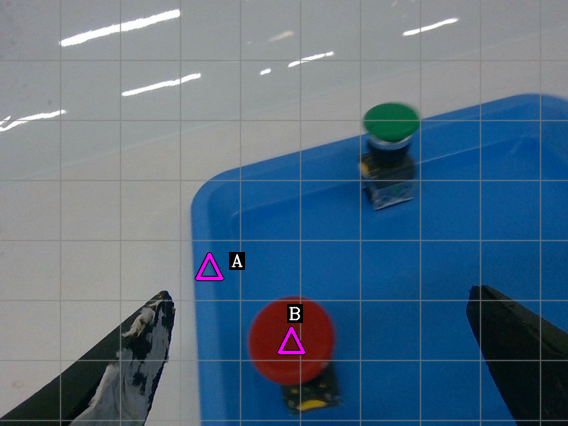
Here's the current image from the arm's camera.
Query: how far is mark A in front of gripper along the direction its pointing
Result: About 13 centimetres.
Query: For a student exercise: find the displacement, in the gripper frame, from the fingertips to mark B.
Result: 1 centimetre to the left, 6 centimetres down and 4 centimetres forward.
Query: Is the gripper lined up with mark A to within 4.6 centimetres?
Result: Nope.
